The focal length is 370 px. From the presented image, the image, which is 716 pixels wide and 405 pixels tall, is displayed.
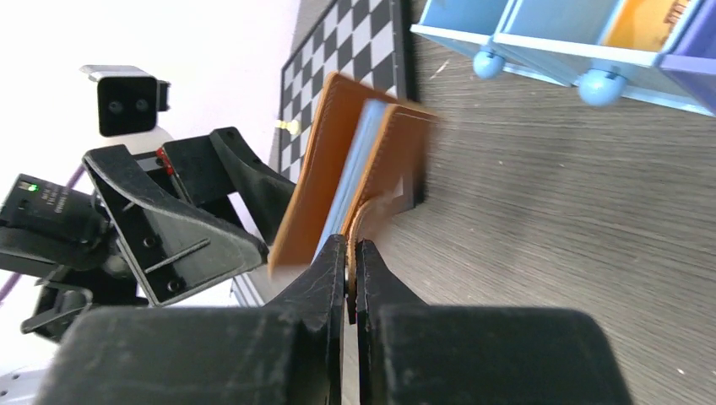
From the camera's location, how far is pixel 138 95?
248mm

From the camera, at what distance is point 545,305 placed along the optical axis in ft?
0.717

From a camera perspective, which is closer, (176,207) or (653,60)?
(653,60)

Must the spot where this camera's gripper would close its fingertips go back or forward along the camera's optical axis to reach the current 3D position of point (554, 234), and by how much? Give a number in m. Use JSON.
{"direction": "forward", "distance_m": 0.070}

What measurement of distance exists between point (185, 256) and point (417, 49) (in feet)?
0.908

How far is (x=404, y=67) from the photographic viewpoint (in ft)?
1.091

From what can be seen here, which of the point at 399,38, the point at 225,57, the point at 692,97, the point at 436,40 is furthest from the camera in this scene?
the point at 225,57

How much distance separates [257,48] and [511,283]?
25.83 inches

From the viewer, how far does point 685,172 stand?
170mm

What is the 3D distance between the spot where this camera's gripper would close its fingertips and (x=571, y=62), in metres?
0.127

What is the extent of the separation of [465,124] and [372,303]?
0.240 meters

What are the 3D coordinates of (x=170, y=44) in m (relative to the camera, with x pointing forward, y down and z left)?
(0.632, -0.279, 0.331)

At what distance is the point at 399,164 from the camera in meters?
0.156

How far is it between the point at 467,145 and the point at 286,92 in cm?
39.2

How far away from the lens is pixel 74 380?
0.030 m

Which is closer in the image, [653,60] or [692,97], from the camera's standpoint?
[653,60]

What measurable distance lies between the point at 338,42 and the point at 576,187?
1.137 ft

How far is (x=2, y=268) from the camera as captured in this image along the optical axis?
261mm

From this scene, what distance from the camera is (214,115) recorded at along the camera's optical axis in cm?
69.7

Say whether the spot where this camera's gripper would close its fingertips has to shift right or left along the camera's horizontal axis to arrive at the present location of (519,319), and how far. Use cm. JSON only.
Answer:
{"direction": "right", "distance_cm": 1.8}

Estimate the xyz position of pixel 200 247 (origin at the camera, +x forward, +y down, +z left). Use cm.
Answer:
(20.5, 2.5, 9.0)

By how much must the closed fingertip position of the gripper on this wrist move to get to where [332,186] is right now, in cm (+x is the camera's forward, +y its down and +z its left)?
(1.5, -2.4, 0.9)

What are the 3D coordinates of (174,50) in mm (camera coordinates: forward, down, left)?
(637, -271, 327)

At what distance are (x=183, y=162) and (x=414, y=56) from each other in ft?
0.755

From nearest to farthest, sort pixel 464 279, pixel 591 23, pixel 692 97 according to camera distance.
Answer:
pixel 692 97, pixel 591 23, pixel 464 279

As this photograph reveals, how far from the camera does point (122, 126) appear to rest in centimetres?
24.7

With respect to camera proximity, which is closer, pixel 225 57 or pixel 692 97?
pixel 692 97
